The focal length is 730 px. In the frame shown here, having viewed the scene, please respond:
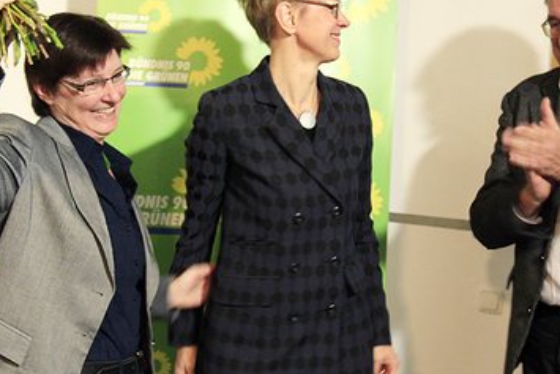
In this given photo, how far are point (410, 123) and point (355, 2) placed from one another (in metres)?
0.60

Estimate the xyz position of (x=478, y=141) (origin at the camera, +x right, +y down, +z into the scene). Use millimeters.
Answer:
(783, -181, 2873)

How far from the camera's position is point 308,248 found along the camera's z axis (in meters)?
1.77

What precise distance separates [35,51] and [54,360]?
588 mm

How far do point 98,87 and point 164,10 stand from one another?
1073 millimetres

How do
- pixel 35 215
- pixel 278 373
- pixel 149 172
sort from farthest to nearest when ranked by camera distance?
pixel 149 172 > pixel 278 373 > pixel 35 215

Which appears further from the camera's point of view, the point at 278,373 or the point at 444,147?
the point at 444,147

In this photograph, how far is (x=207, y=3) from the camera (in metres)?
2.61

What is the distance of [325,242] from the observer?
1.79 meters

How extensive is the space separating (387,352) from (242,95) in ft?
2.54

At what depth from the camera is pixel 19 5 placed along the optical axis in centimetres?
125

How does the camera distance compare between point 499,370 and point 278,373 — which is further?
point 499,370

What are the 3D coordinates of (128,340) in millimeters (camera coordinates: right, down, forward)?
(-322, 325, 1565)

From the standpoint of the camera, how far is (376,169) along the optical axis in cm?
273

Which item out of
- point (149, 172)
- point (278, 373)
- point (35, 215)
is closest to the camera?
point (35, 215)

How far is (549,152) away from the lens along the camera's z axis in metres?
1.59

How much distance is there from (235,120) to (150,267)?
0.41 metres

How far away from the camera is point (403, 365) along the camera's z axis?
305 centimetres

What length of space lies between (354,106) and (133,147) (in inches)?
38.2

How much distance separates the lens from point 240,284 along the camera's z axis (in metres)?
1.77

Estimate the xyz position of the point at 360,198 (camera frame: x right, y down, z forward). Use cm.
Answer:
(21, 3, 193)

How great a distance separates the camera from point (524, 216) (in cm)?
176

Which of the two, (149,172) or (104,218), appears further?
(149,172)
